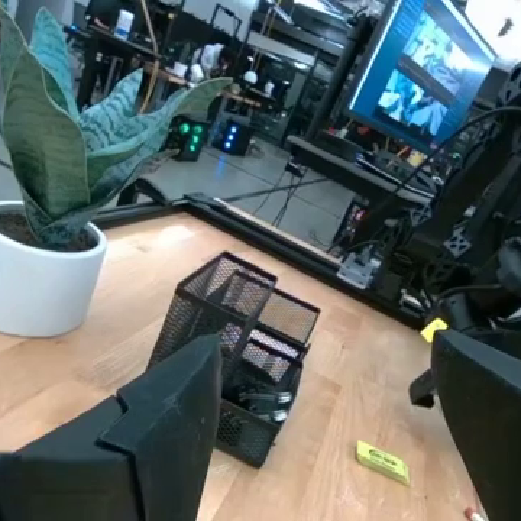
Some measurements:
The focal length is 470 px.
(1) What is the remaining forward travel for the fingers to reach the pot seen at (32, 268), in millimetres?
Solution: 221
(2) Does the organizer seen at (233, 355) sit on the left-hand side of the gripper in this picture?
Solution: yes
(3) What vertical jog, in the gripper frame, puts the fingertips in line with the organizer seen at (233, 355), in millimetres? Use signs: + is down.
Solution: 112
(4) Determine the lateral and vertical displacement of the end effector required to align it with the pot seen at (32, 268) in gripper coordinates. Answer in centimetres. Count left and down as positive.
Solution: 19.1, 6.2
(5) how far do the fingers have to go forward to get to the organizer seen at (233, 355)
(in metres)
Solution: 0.184
